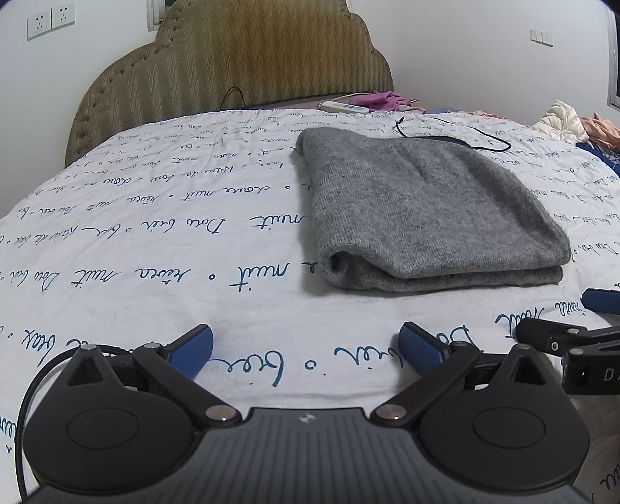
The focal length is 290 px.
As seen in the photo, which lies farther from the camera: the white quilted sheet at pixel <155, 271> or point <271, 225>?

point <271, 225>

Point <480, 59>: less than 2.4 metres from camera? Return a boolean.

true

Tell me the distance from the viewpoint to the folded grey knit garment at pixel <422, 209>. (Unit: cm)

19.5 centimetres

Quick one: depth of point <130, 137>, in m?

0.551 metres

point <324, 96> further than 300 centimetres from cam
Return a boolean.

false

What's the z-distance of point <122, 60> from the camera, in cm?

61.6 centimetres

